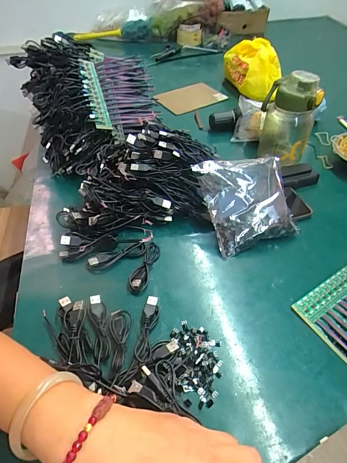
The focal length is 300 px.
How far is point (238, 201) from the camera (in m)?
0.451
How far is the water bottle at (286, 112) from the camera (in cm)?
55.3
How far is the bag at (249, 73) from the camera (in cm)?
77.6
